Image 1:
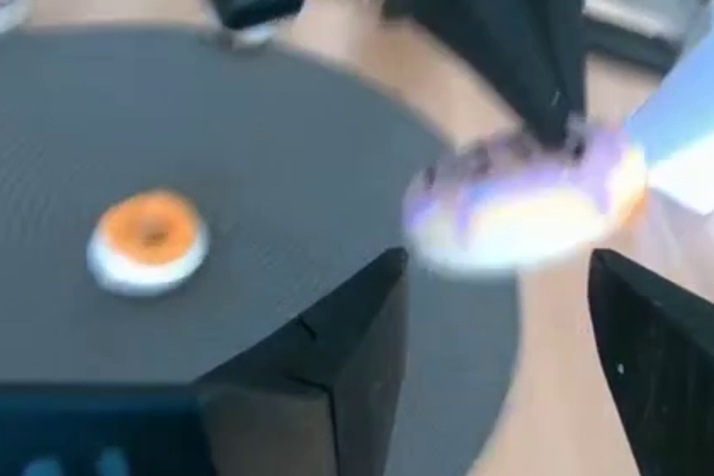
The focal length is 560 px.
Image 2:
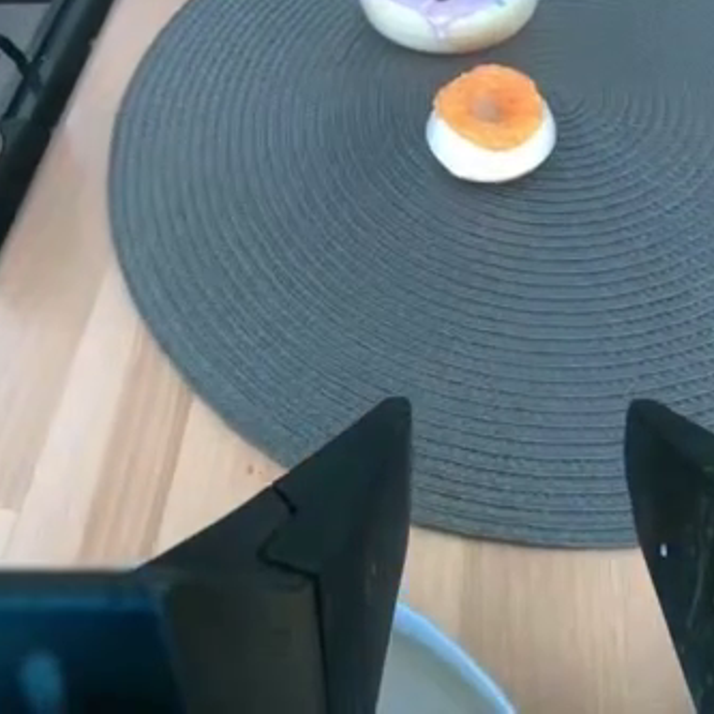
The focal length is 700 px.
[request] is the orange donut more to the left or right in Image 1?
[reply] left
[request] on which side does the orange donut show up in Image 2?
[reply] right
